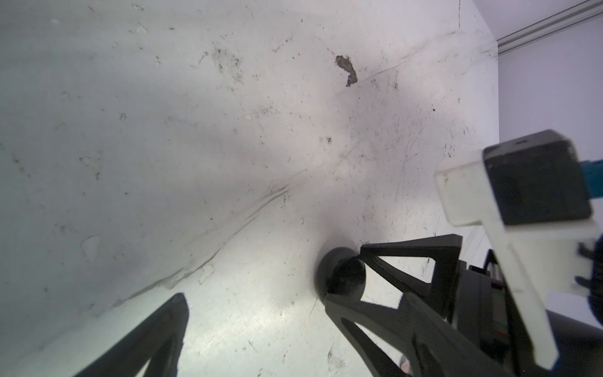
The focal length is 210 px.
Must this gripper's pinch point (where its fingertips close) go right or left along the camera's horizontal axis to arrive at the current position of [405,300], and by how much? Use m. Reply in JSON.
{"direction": "right", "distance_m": 0.049}

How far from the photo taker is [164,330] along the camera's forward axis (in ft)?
0.252

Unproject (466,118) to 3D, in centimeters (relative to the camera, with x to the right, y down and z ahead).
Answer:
(32.7, -12.0, 40.5)

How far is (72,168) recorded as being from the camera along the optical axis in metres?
0.098

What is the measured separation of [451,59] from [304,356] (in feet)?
1.528

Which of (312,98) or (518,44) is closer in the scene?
(312,98)

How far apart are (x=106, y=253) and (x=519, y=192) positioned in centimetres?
18.6

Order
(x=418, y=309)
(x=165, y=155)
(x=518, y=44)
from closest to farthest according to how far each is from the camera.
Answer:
1. (x=418, y=309)
2. (x=165, y=155)
3. (x=518, y=44)

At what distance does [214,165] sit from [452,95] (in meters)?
0.417

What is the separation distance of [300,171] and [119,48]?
126 mm

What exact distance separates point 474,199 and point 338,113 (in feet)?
0.430

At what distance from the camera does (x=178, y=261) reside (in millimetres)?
121

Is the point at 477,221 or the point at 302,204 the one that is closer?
the point at 477,221

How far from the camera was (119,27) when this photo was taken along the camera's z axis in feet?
0.357

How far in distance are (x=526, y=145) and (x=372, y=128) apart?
0.152 metres

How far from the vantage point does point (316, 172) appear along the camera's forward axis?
18.2cm

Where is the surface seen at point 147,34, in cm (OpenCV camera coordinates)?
(-8.1, -7.7, 11.6)

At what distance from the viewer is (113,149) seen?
0.106 m

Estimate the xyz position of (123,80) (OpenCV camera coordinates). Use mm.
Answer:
(-89, -50, 109)

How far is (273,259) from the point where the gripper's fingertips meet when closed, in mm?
64

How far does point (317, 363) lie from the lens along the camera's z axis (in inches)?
6.99

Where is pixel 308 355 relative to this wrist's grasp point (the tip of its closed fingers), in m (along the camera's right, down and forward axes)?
(0.011, 0.078, 0.078)

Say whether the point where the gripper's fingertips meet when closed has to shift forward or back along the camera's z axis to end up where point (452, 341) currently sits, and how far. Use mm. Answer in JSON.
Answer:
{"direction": "back", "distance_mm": 27}

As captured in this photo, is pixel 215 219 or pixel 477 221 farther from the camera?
pixel 215 219

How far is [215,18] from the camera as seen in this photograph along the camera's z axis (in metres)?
0.137

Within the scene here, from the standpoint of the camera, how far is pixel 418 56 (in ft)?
0.971

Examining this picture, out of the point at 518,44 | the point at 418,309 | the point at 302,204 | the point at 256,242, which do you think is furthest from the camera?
the point at 518,44
